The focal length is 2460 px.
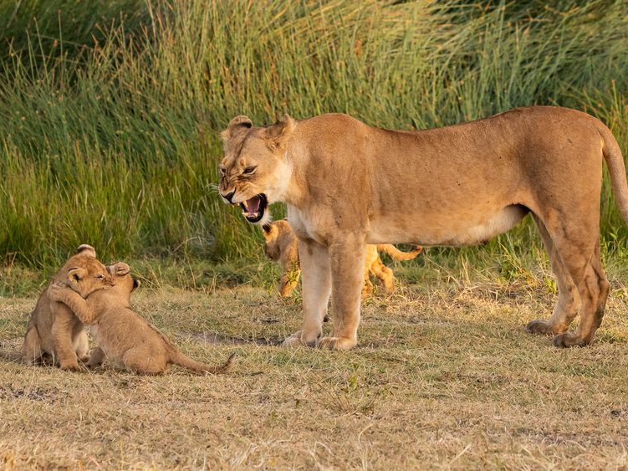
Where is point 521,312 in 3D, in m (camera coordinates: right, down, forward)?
(1.30, 0.48, 15.45)

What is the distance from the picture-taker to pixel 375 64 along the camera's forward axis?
2362cm

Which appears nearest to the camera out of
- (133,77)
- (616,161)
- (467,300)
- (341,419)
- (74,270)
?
(341,419)

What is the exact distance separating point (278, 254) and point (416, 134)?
133 inches

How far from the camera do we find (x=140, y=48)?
2570 cm

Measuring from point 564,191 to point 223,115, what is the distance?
980 centimetres

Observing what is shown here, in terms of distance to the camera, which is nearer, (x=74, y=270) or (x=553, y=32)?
(x=74, y=270)

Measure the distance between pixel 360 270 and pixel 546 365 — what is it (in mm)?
1309

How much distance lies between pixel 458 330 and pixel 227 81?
9.27 meters

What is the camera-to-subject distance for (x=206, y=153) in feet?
69.2

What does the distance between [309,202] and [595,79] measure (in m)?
12.7

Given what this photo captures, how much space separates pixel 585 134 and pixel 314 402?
11.9 ft

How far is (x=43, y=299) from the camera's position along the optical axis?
11918 mm

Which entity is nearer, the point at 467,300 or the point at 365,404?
the point at 365,404

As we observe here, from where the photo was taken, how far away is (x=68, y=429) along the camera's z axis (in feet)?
30.6

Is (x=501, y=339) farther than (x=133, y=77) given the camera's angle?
No

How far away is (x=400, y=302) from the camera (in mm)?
16386

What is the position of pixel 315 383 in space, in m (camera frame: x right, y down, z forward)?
(0.01, 0.67, 11.13)

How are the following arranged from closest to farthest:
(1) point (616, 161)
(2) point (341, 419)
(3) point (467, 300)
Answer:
(2) point (341, 419), (1) point (616, 161), (3) point (467, 300)

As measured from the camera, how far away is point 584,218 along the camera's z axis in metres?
13.3

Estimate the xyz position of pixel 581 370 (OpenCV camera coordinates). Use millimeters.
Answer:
(1310, 659, 12044)

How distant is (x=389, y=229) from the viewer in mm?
13520

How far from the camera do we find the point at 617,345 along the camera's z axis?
1334cm
